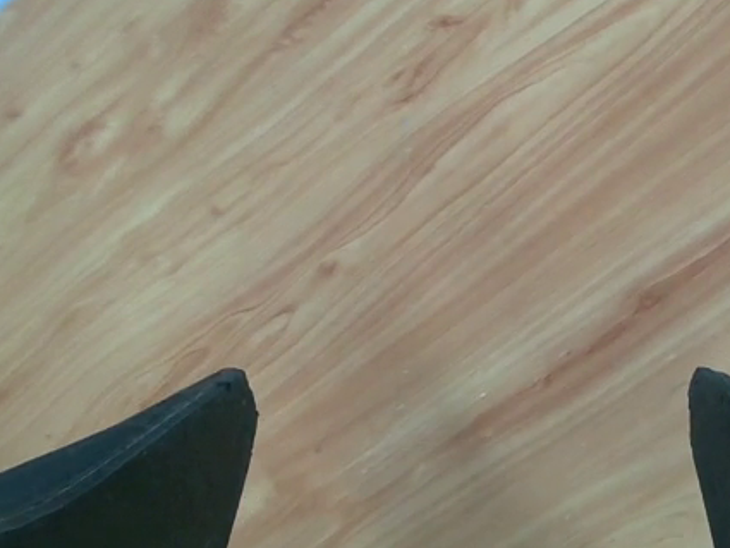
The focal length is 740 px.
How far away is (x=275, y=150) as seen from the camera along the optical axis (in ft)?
1.366

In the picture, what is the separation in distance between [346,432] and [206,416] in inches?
9.06

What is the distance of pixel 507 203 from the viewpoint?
0.342 meters

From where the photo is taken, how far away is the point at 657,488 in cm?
27.9

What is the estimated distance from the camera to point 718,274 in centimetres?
28.9

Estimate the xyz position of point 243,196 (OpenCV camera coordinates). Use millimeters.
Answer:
(-65, -42, 419)

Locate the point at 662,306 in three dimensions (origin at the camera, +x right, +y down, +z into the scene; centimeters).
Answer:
(12.5, 1.4, 29.6)

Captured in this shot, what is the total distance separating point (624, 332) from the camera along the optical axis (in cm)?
30.1

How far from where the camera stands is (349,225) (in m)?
0.381

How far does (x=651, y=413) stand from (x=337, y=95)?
23.4cm

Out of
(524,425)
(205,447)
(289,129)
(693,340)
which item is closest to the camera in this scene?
(205,447)

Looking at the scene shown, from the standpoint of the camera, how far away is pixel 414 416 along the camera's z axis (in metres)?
0.337

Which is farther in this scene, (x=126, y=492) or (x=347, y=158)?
(x=347, y=158)

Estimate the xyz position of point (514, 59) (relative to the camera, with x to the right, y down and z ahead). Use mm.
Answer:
(74, -106, 360)

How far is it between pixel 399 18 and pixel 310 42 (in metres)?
0.055

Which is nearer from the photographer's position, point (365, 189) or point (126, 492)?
point (126, 492)

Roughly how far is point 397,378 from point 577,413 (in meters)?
0.087

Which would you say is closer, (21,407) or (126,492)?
(126,492)

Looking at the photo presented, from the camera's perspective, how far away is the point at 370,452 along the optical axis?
1.126 ft

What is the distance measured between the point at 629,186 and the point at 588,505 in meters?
0.139

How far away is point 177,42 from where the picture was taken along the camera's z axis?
1.554 ft

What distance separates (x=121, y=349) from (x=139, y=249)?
0.190 ft

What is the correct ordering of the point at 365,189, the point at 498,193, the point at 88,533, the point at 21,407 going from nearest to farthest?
the point at 88,533, the point at 498,193, the point at 365,189, the point at 21,407
